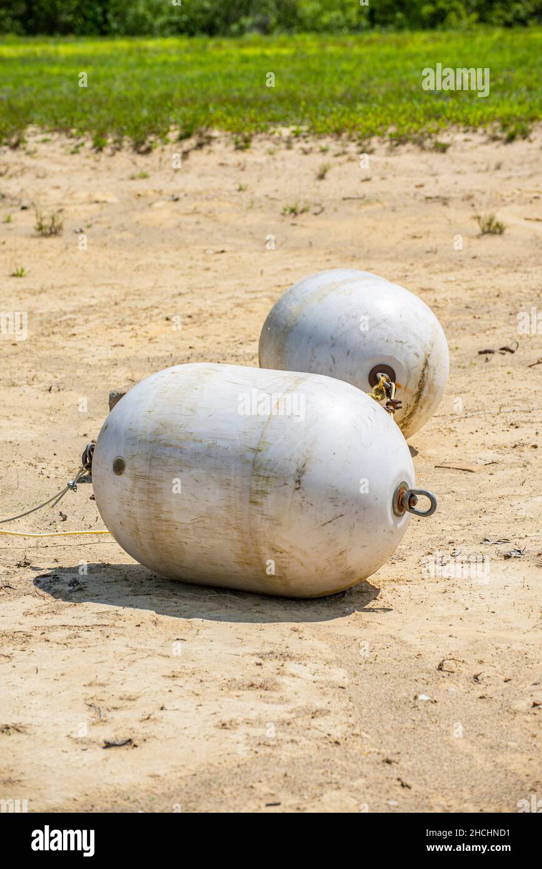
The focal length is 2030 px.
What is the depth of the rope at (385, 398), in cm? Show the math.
Edge pixels: (376, 382), (401, 407)
True size ≈ 25.4 cm
Size in pixels = √((401 - 376)² + (407 - 382)²) = 35 px
Depth = focal length × true size / size in pixels = 2030 × 25.4 / 35 = 1473.2 cm
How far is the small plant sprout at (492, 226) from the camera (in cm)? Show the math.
Edge pixels: (477, 225), (505, 225)
True size ≈ 36.4 cm
Size in pixels = 505 - 477 = 28 px
Depth = focal length × true size / size in pixels = 2030 × 36.4 / 28 = 2639.0 cm
